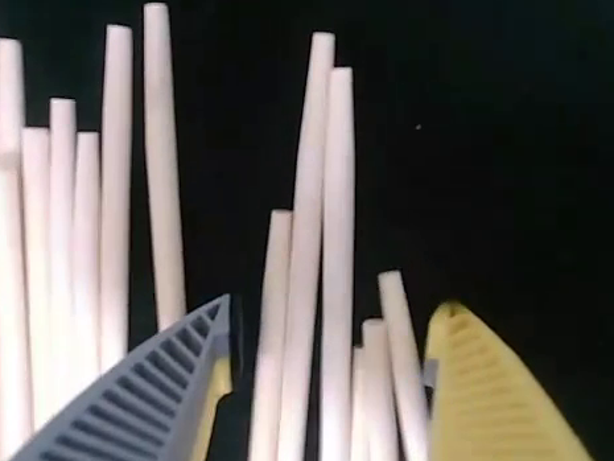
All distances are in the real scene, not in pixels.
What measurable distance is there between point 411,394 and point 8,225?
90 mm

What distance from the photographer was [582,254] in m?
0.116

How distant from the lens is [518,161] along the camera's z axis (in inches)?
4.44

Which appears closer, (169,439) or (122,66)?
(169,439)

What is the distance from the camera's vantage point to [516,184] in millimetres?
114

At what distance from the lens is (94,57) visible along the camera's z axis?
0.117m

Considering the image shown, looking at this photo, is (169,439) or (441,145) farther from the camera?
(441,145)

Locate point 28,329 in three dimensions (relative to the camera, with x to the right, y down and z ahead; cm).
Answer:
(-6.1, 2.2, 12.9)

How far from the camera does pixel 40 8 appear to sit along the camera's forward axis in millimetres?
116

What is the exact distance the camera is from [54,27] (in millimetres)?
116

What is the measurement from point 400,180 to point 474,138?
0.015 meters

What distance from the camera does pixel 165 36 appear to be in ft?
0.375

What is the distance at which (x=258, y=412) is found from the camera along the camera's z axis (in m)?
0.128

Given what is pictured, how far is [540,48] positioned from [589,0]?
11 mm

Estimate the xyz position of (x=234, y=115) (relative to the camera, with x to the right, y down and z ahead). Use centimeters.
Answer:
(-1.4, -2.3, 11.7)

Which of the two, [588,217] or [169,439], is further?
[588,217]

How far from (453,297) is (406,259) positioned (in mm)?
12

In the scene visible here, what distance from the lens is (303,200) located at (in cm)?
11.8

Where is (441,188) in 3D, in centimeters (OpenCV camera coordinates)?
(2.5, -0.8, 11.6)

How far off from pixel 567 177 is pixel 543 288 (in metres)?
0.021

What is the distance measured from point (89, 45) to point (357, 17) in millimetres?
53
